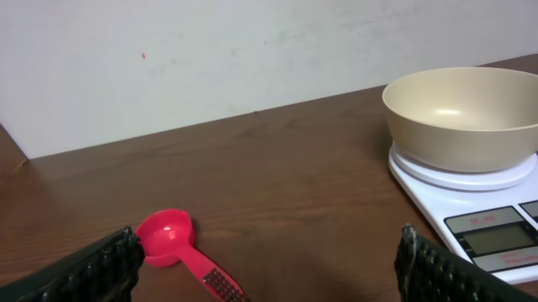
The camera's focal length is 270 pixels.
Which side edge, right or left, would the bowl at 462,109 leave the frame through if it took the longest horizontal path out? Answer in JSON. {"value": "left"}
To set a sponge in the same half of the image as the part of the scale at 477,205, should the robot put it in the left or right half? Answer in JSON. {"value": "right"}
